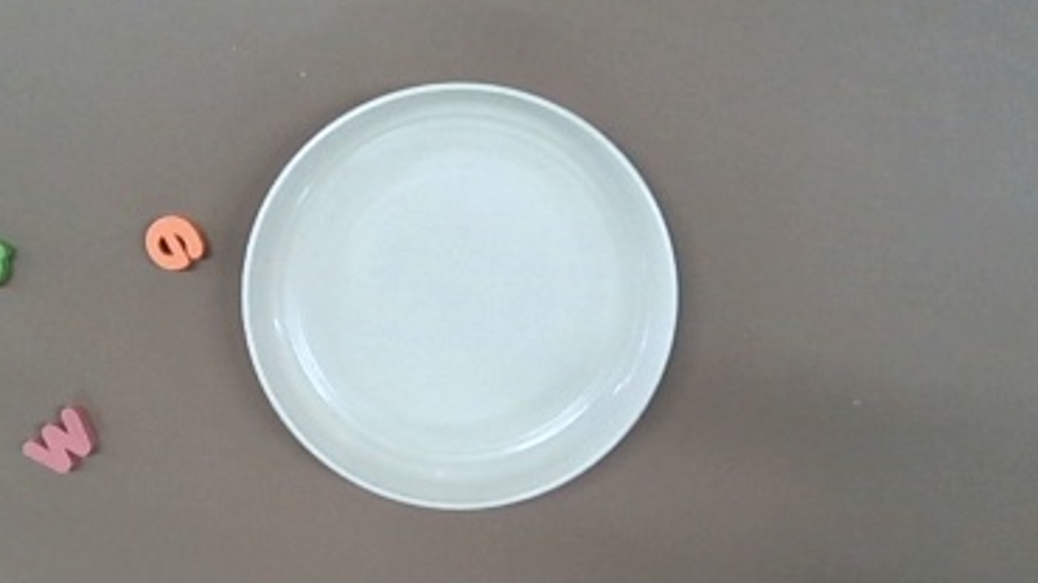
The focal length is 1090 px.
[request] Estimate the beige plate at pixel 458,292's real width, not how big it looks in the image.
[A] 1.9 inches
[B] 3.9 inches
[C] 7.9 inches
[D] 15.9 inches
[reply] C
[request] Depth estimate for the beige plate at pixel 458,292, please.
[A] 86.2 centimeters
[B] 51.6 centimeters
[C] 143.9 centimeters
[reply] B
